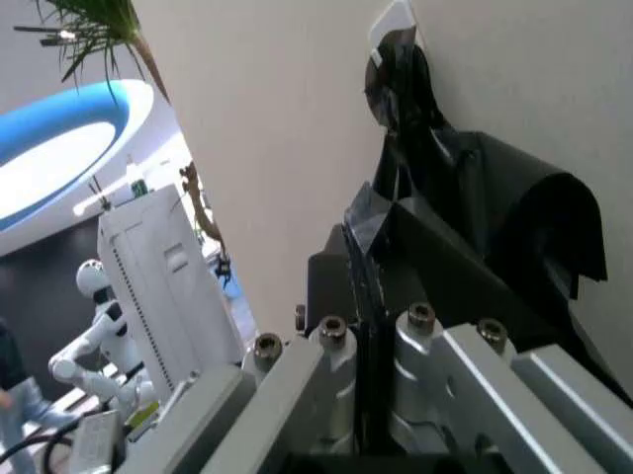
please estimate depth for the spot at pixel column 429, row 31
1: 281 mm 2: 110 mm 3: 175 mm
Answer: 1: 281 mm
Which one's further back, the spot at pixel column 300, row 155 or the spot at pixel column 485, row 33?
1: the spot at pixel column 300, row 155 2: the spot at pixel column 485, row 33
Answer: 1: the spot at pixel column 300, row 155
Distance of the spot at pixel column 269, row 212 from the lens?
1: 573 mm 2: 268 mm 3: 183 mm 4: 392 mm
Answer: 1: 573 mm
